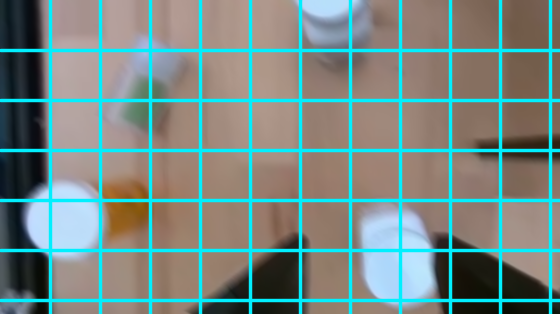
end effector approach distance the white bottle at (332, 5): 4.7 inches
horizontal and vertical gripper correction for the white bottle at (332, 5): Left 0.5 inches, then up 2.7 inches
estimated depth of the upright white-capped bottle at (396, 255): 8.1 inches
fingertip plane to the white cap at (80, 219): 4.3 inches
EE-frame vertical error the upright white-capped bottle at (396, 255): Down 2.0 inches
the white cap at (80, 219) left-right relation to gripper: Left
